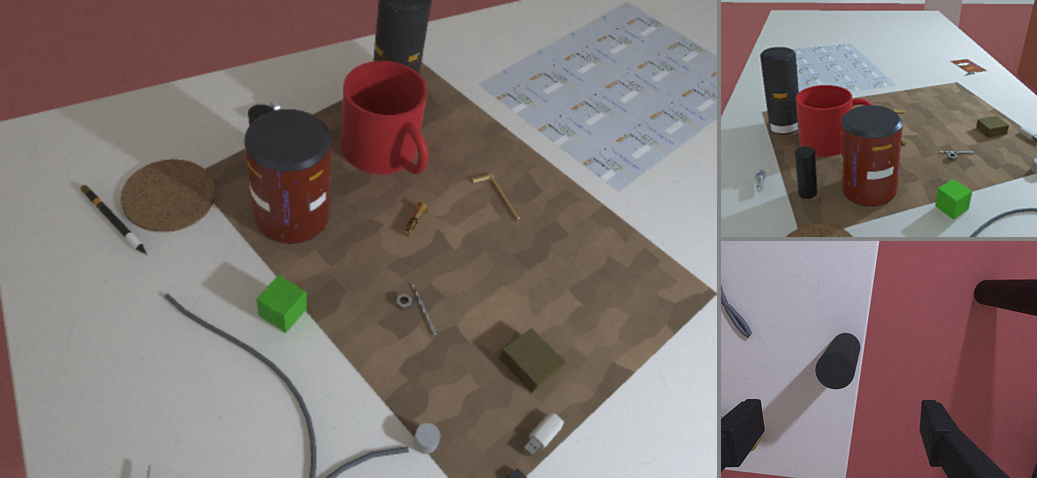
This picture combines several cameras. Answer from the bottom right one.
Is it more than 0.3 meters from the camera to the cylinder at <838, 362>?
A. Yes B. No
B. No

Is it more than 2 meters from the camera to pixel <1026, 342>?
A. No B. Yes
A. No

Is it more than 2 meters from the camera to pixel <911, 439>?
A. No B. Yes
A. No

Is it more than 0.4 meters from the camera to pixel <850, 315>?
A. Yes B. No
B. No

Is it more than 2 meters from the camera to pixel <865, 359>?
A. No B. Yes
A. No

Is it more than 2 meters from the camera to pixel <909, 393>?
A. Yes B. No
B. No

